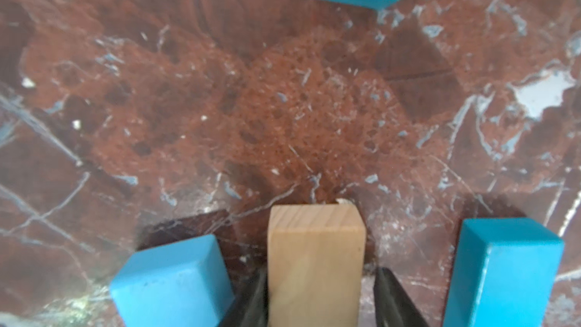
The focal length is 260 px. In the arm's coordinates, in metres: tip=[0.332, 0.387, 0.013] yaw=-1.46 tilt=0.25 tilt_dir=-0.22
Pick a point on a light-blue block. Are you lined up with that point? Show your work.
Light-blue block: pixel (509, 251)
Where the gripper would land: (323, 276)
Gap right in the picture: about 0.062 m
Gap up in the picture: about 0.014 m
Picture right, in the arm's axes = (cos(yaw), sin(yaw)) = (cos(-1.46), sin(-1.46)) = (0.111, -0.994)
Picture up, in the arm's axes = (-sin(yaw), cos(yaw)) = (0.994, 0.111)
Move = gap right * picture right + gap up * picture up = 0.062 * (0.111, -0.994) + 0.014 * (0.994, 0.111) = (0.021, -0.060) m
Goal = tip + move = (0.332, 0.387) + (0.021, -0.060) = (0.353, 0.327) m
Distance to move = sqrt(0.021^2 + (-0.060)^2) = 0.064 m
Lined up (within 0.02 m)? 0.064 >= 0.02, so no
